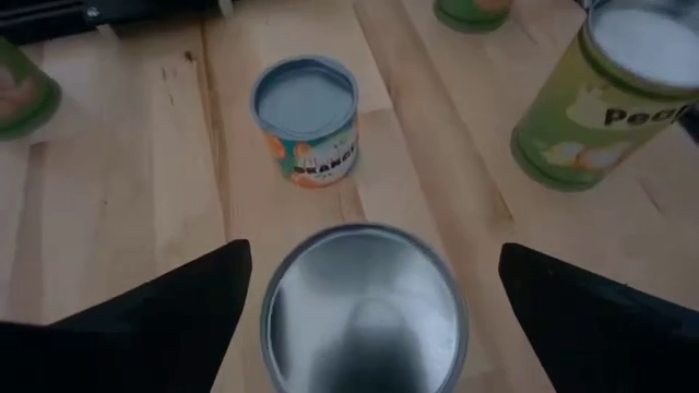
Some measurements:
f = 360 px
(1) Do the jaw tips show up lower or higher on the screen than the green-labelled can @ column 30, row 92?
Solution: lower
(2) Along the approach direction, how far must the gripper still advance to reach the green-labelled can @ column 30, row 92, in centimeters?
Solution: 18.0 cm
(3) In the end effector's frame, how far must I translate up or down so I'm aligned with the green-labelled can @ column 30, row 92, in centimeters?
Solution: up by 4.2 cm
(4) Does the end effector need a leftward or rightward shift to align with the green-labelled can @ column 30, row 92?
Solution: left
